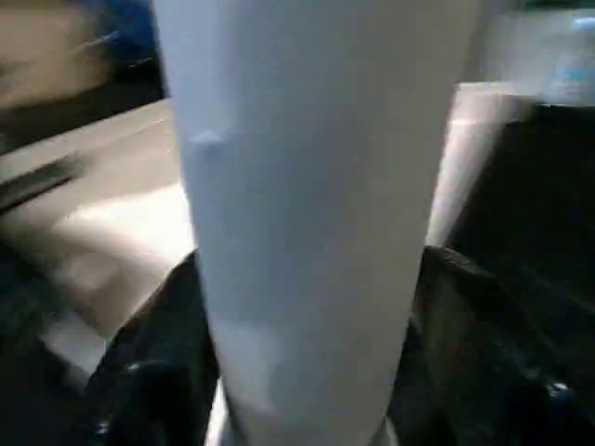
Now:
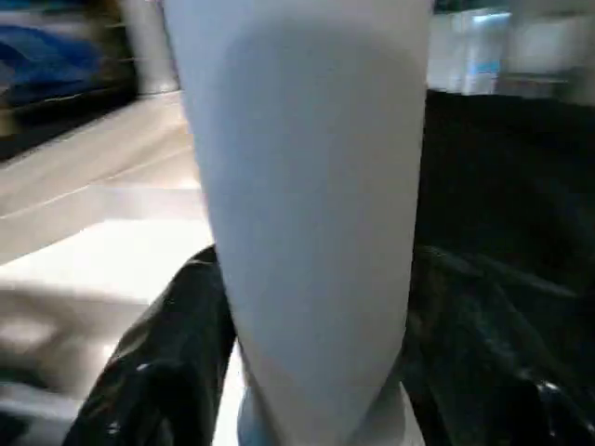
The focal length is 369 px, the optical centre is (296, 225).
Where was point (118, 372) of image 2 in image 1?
on the gripper
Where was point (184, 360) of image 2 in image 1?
on the gripper
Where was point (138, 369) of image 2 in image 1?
on the gripper
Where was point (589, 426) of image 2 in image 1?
on the gripper
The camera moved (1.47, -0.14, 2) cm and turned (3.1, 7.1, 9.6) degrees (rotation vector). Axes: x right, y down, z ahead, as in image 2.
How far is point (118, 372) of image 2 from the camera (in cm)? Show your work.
In image 1: it moves with the camera, so can't triangulate
Estimated depth ≈ 4.9 cm
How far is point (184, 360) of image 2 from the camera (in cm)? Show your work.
In image 1: it moves with the camera, so can't triangulate
Estimated depth ≈ 5.2 cm
